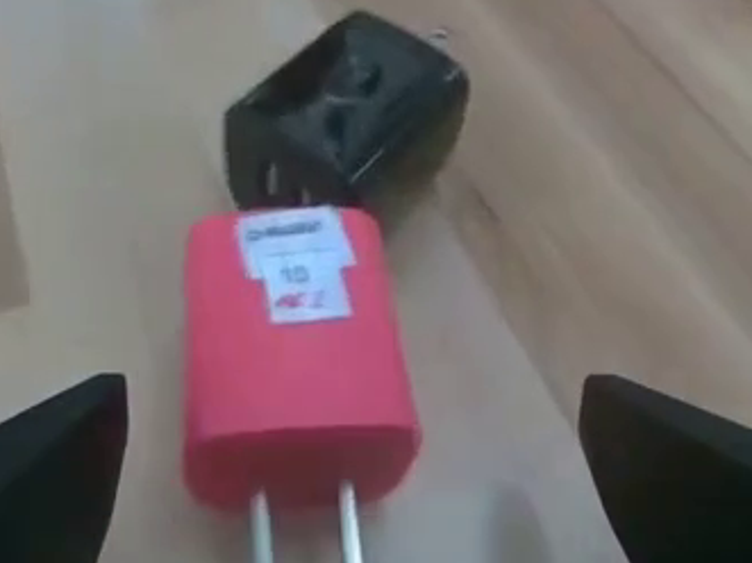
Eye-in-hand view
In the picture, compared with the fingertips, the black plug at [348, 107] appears higher.
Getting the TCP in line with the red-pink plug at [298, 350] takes 9 millimeters to the left and 10 millimeters up.
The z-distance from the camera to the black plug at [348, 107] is 134 millimeters.
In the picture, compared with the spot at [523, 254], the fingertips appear lower.
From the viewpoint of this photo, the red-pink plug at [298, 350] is 103 millimeters away.
